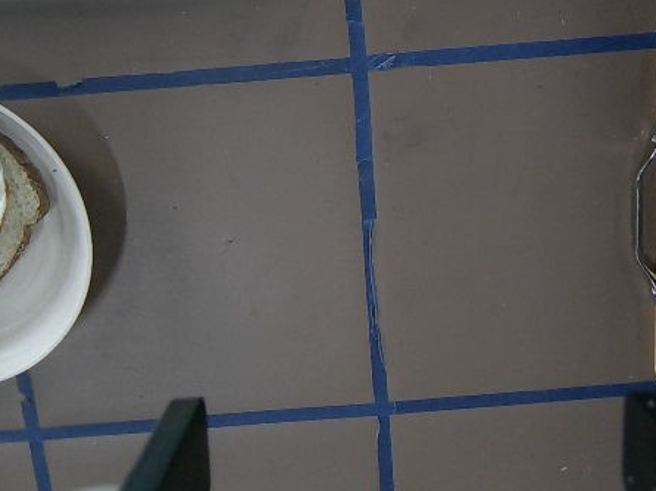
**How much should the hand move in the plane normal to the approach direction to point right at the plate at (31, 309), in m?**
left 0.231 meters, down 0.071 meters

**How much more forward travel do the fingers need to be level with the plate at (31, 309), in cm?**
about 28.6 centimeters

